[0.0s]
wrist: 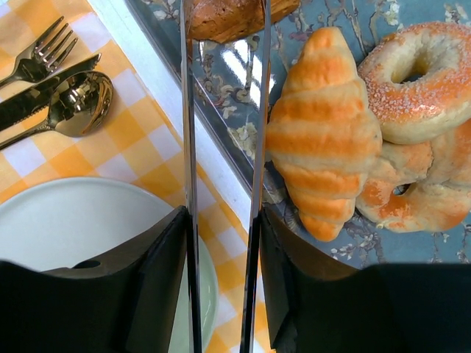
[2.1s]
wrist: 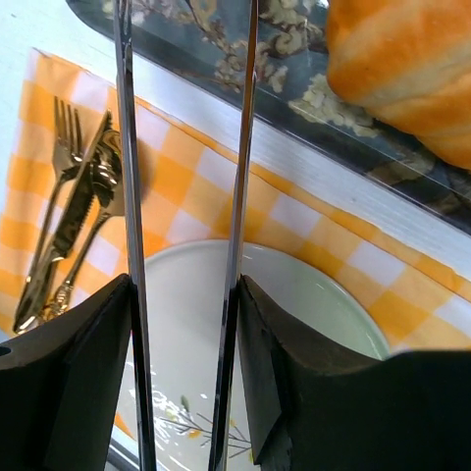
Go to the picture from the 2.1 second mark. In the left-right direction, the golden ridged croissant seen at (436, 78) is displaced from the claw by 8 cm right.
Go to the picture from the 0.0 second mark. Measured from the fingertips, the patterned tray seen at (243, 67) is 14 cm away.
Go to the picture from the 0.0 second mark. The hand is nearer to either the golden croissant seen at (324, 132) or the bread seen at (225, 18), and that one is the golden croissant.
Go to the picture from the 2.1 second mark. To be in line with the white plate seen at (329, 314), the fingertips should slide 8 cm right.
